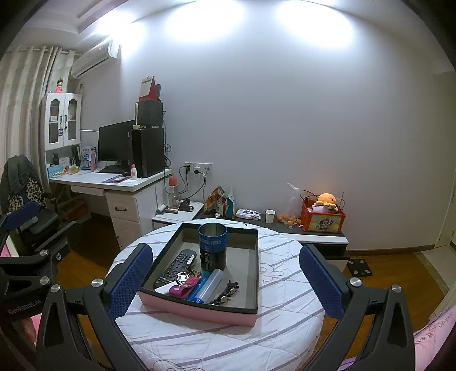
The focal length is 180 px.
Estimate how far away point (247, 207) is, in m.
1.484
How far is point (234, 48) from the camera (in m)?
1.079
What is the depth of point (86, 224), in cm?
185.8
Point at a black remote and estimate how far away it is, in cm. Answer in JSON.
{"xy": [175, 268], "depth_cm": 40.3}
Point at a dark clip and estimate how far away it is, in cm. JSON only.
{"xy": [227, 293], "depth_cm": 33.9}
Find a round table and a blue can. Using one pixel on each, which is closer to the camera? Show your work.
Round table: pixel (285, 313), depth ~ 29.0 cm
Blue can: pixel (213, 246), depth ~ 38.2 cm
Compare the depths: 29.0 < 38.2
Closer: round table
